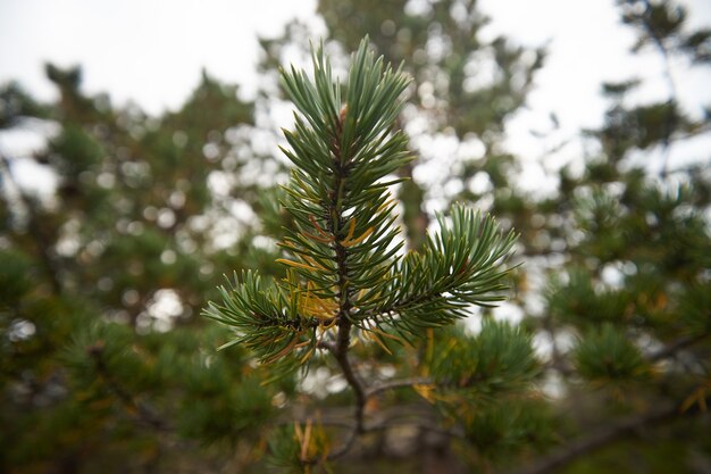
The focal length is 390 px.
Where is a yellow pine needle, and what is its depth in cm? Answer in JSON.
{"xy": [297, 264], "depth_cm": 29.2}
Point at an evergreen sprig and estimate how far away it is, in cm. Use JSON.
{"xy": [358, 231], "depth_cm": 28.2}
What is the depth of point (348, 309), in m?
0.302
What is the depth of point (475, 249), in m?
0.302
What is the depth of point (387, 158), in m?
0.277
